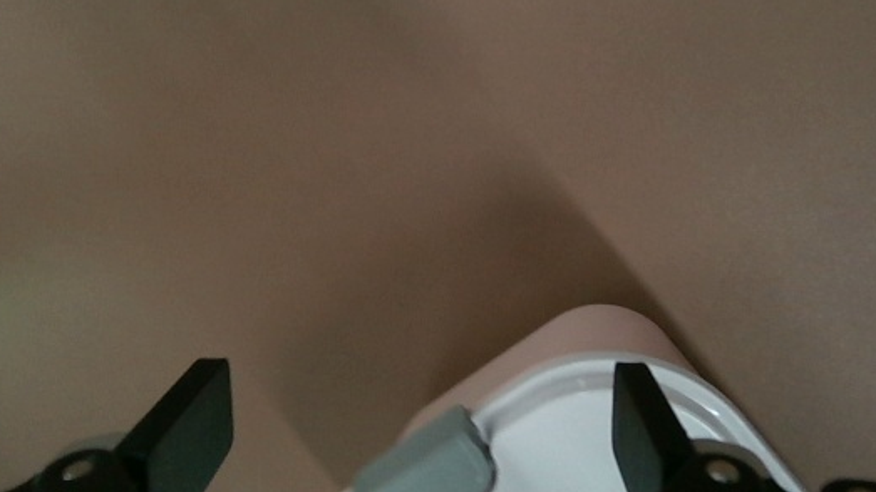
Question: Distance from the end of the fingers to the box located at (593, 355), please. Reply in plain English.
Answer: Distance from the claw tips to the box located at (593, 355) is estimated at 11.4 cm.

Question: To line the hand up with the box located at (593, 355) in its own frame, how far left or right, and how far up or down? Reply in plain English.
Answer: To line the gripper up with the box located at (593, 355) in its own frame, it should move 6.2 cm to the right and 2.7 cm down.

